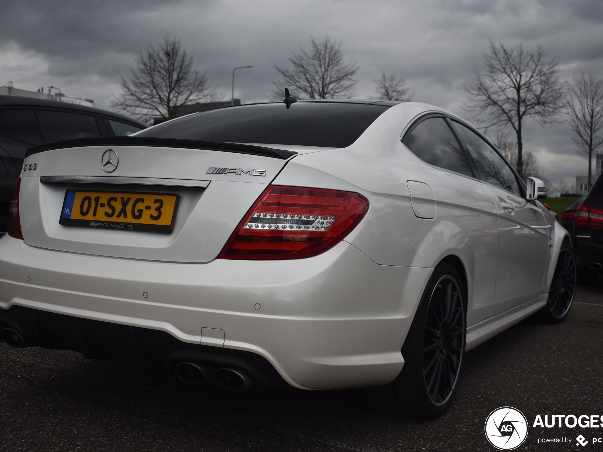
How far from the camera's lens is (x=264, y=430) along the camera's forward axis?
2.39 m

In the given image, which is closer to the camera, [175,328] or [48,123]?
[175,328]

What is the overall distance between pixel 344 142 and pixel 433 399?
3.83 feet

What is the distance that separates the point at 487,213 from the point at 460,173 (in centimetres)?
27

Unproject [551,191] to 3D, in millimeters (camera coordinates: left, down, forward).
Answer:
(-20978, -2917, 49165)

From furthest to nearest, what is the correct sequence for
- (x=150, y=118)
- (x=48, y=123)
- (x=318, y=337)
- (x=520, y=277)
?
(x=150, y=118), (x=48, y=123), (x=520, y=277), (x=318, y=337)

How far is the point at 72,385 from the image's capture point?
2865 mm

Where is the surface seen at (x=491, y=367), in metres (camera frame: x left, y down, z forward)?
(-1.12, 0.83, 3.46)

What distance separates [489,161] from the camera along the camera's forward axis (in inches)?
149

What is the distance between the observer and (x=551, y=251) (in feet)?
14.5

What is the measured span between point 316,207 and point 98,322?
90cm

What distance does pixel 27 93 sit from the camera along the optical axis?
4048 centimetres

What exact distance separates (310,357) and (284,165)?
0.67m

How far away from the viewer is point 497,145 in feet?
148

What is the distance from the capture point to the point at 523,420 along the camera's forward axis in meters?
2.65

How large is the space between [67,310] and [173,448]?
65 centimetres

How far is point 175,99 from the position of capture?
31.3 m

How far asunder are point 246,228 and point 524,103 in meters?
27.1

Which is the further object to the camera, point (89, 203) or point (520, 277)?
point (520, 277)

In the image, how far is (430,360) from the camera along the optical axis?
8.37 ft

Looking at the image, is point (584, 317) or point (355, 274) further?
point (584, 317)

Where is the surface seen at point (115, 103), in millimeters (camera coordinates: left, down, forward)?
(9706, -6404, 30851)

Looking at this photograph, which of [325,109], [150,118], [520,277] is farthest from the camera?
[150,118]
